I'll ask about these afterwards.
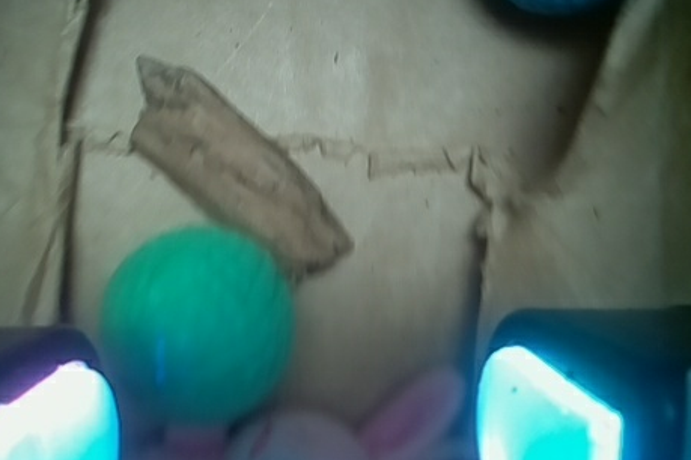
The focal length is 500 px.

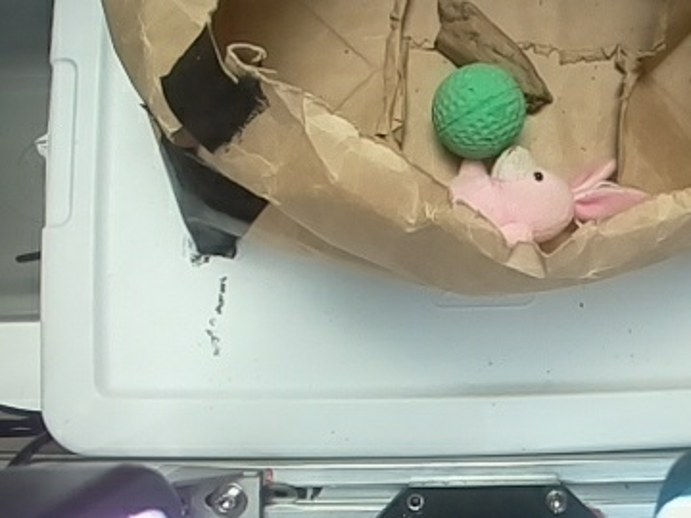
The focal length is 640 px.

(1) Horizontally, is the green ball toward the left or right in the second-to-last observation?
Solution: left
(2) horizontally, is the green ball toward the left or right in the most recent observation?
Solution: right
